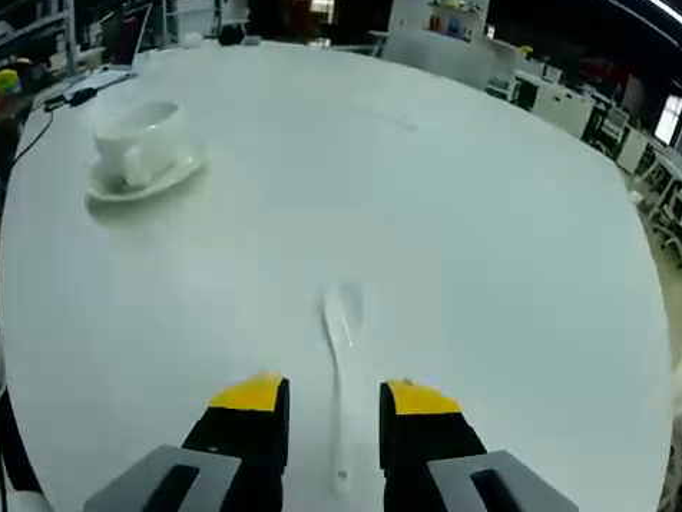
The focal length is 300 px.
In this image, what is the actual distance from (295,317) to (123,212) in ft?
0.673

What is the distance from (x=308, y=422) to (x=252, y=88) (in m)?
0.603

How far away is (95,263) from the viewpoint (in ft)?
0.631

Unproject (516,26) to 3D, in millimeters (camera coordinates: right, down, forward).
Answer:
(2930, -3687, 3248)

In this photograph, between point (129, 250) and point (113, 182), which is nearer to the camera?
point (129, 250)

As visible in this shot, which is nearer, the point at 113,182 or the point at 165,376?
the point at 165,376

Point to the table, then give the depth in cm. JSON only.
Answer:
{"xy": [470, 251], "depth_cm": 25.0}

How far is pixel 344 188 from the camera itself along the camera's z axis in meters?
0.296

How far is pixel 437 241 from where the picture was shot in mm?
254

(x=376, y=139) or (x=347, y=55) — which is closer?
(x=376, y=139)

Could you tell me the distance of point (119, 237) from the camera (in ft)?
0.709

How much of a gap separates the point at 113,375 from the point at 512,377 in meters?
0.254

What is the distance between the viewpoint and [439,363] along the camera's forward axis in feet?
0.572

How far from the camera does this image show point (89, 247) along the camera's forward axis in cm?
20.3

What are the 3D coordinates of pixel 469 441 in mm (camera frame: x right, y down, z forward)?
(36, 53, 68)

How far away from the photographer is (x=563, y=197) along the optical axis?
35.6 centimetres

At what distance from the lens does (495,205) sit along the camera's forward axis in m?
0.307

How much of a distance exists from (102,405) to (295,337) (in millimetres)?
134
